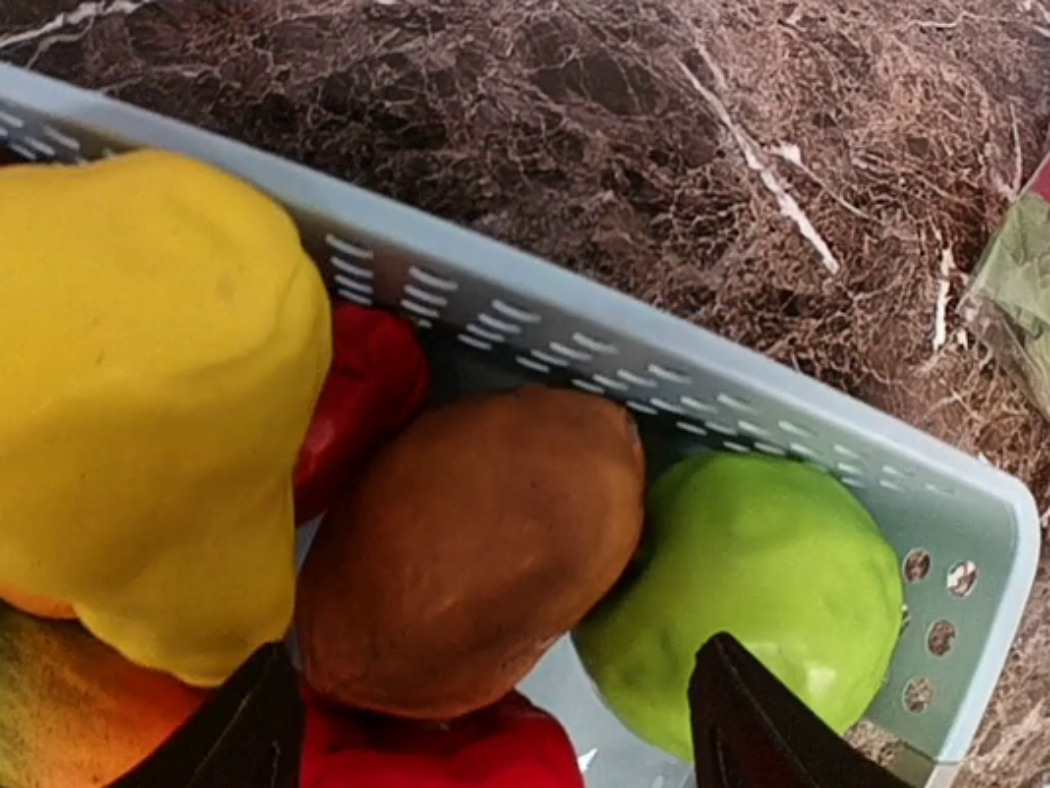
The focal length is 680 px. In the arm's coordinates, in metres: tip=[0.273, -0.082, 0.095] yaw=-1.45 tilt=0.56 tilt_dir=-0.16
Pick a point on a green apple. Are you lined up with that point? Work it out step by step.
Green apple: at (763, 553)
Going straight down, the gripper lands at: (479, 635)
Offset right in the image ≈ 0.055 m
Offset up in the image ≈ 0.011 m
Image right, in the arm's axes = (cos(yaw), sin(yaw)) = (cos(-1.45), sin(-1.45)) = (0.121, -0.993)
Image up, in the arm's axes = (-sin(yaw), cos(yaw)) = (0.993, 0.121)
Move = offset right × image right + offset up × image up = 0.055 × (0.121, -0.993) + 0.011 × (0.993, 0.121) = (0.018, -0.053) m
Target = tip + move = (0.273, -0.082) + (0.018, -0.053) = (0.291, -0.135) m
Distance to move = √(0.018² + (-0.053)²) = 0.056 m
Lined up (within 0.02 m)? 0.056 ≥ 0.02, so no
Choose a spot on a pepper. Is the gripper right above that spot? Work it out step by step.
Pepper: at (374, 394)
Going straight down, the gripper lands at: (479, 635)
Offset right in the image ≈ -0.018 m
Offset up in the image ≈ 0.044 m
Image right, in the arm's axes = (cos(yaw), sin(yaw)) = (cos(-1.45), sin(-1.45)) = (0.121, -0.993)
Image up, in the arm's axes = (-sin(yaw), cos(yaw)) = (0.993, 0.121)
Move = offset right × image right + offset up × image up = -0.018 × (0.121, -0.993) + 0.044 × (0.993, 0.121) = (0.042, 0.023) m
Target = tip + move = (0.273, -0.082) + (0.042, 0.023) = (0.315, -0.059) m
Distance to move = √(0.042² + 0.023²) = 0.048 m
Lined up (within 0.02 m)? 0.048 ≥ 0.02, so no
